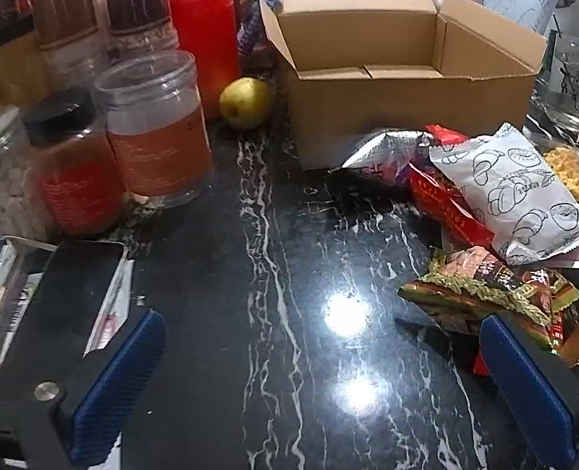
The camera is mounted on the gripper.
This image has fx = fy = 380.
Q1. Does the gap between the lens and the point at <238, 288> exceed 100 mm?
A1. Yes.

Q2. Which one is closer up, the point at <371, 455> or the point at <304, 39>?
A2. The point at <371, 455>.

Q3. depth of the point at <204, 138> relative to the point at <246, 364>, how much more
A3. 93 mm.

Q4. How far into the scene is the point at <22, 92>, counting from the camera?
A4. 260 mm.

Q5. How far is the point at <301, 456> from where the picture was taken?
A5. 169 mm.

